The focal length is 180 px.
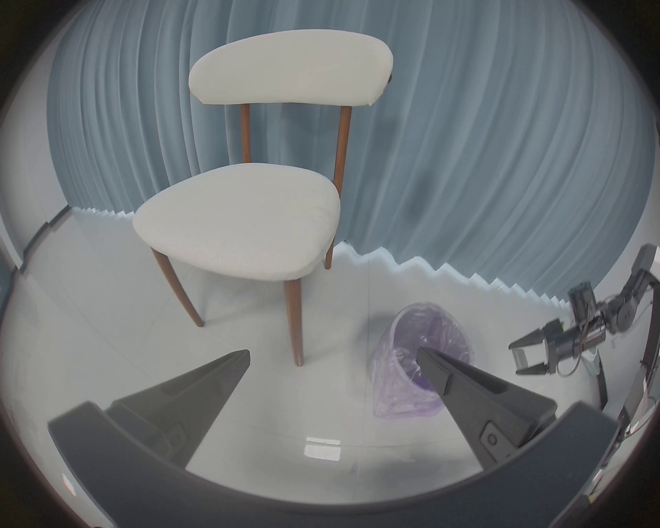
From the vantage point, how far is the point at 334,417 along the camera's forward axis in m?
0.408

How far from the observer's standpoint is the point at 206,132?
1.620ft

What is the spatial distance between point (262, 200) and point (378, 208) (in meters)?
0.480

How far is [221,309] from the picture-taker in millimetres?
586

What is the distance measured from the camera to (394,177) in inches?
22.42

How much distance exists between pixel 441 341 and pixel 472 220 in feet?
1.762

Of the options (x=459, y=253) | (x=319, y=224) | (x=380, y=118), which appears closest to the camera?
(x=319, y=224)

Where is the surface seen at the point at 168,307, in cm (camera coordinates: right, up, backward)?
(-62.5, -16.7, -53.3)

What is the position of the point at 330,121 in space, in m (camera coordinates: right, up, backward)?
(0.006, 0.494, -0.513)

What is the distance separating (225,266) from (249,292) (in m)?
0.507

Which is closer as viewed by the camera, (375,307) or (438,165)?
(438,165)

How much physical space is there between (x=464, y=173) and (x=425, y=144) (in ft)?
0.683

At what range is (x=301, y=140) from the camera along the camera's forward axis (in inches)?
21.42

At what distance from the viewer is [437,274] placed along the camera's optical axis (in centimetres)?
87.0

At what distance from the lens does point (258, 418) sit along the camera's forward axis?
37.8 cm

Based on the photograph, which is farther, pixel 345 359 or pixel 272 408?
pixel 345 359

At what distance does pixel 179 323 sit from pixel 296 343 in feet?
1.595

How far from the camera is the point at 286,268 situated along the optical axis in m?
0.203

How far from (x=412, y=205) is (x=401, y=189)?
0.287 ft

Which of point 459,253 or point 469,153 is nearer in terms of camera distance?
point 469,153

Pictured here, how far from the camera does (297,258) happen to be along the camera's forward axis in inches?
8.37

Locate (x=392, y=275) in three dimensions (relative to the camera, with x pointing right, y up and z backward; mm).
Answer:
(303, -50, -821)

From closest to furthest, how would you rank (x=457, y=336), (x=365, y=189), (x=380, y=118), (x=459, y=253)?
(x=457, y=336) < (x=380, y=118) < (x=365, y=189) < (x=459, y=253)
